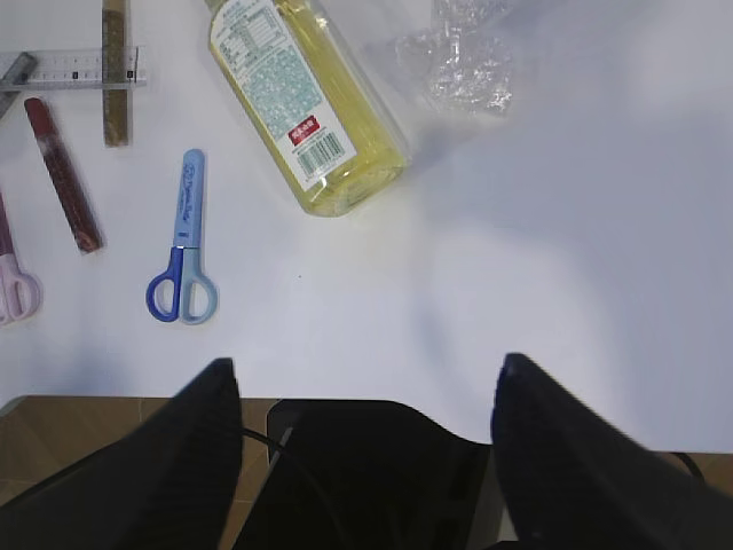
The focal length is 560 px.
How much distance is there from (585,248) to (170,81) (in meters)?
0.30

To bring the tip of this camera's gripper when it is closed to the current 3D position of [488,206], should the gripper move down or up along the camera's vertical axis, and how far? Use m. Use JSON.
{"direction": "up", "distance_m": 0.053}

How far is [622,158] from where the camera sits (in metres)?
0.31

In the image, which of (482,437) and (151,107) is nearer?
(482,437)

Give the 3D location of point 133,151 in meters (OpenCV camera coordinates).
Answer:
(-0.173, -0.075, 0.417)

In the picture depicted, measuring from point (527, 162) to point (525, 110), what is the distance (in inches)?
1.18

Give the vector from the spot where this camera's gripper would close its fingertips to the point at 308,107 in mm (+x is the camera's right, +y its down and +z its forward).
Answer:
(-31, -105, 183)

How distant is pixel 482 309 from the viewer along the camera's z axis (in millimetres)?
336

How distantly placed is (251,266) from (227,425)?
0.936 ft

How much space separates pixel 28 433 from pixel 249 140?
157.8cm

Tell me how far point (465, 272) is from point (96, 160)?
0.950ft

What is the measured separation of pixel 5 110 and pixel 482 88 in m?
0.38

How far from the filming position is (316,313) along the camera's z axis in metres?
0.37

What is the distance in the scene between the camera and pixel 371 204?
358 millimetres

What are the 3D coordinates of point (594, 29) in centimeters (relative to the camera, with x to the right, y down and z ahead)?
(12.6, -12.5, 31.5)

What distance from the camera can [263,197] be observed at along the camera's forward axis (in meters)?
0.38

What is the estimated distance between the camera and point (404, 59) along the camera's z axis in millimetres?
346

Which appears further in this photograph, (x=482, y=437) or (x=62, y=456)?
(x=62, y=456)

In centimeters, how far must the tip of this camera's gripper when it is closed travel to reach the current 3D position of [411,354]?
23.4

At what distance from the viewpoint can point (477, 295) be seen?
1.106 ft

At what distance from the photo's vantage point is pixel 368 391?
36.0cm

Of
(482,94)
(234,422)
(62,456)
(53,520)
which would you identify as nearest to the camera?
(53,520)

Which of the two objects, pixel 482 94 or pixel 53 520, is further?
pixel 482 94

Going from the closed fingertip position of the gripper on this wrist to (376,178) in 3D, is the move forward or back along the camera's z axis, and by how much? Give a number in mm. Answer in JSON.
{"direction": "forward", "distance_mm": 201}

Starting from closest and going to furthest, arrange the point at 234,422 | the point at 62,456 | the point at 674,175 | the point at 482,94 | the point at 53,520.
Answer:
1. the point at 53,520
2. the point at 234,422
3. the point at 674,175
4. the point at 482,94
5. the point at 62,456

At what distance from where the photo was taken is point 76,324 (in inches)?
17.12

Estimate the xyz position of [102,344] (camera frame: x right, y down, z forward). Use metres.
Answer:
(-0.201, 0.068, 0.427)
